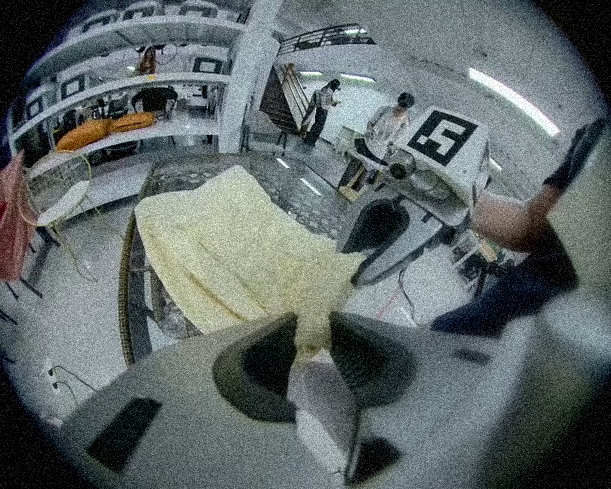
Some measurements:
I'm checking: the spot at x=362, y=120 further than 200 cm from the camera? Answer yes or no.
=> yes
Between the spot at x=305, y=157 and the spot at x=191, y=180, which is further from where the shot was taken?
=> the spot at x=305, y=157
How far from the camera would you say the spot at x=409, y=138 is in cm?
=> 11 cm
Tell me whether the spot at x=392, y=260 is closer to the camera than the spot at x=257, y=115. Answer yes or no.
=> yes
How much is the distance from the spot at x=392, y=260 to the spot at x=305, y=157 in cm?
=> 331 cm
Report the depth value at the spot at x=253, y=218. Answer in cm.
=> 26 cm
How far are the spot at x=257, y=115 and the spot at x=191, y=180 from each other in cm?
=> 167 cm
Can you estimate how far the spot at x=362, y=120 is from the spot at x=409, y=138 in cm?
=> 483 cm
